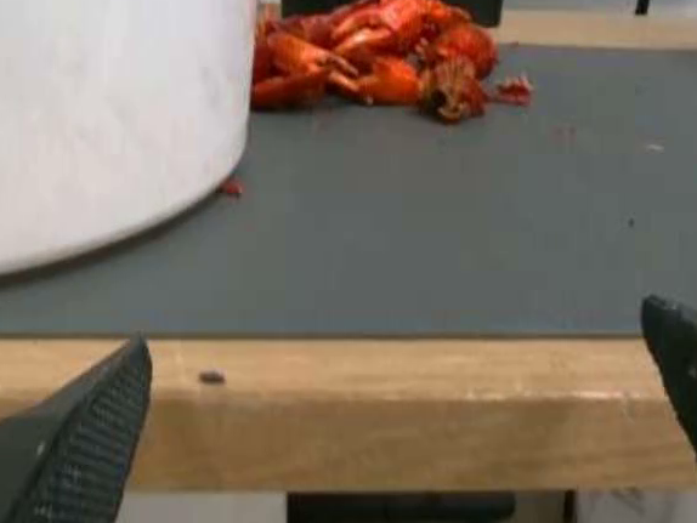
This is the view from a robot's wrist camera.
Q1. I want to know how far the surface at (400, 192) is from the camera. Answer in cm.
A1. I'd estimate 22.4 cm.

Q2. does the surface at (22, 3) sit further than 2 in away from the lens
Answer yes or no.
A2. Yes

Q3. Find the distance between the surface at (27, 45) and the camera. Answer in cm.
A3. The depth is 13.6 cm.

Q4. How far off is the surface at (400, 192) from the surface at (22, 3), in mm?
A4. Roughly 133 mm in a straight line.

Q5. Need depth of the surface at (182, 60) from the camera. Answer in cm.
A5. About 16.9 cm from the camera.

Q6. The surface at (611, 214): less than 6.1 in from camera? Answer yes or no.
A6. No

